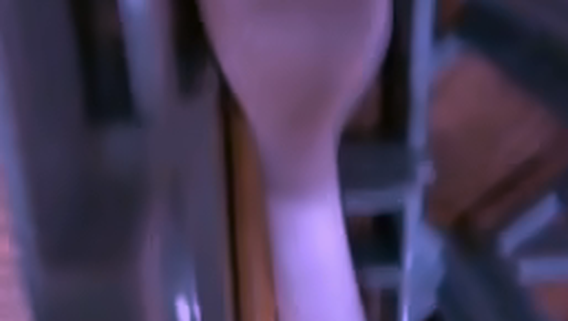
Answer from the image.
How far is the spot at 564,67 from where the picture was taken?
103 millimetres

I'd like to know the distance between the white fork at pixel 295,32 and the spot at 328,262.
54 millimetres

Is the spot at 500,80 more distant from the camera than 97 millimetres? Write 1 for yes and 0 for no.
1

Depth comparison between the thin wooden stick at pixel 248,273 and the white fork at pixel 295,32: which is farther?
the thin wooden stick

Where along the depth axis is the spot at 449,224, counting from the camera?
165 millimetres

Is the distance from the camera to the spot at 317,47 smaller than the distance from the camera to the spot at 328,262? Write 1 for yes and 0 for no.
1

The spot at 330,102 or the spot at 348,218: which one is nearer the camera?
the spot at 330,102

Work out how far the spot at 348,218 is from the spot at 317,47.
59 millimetres

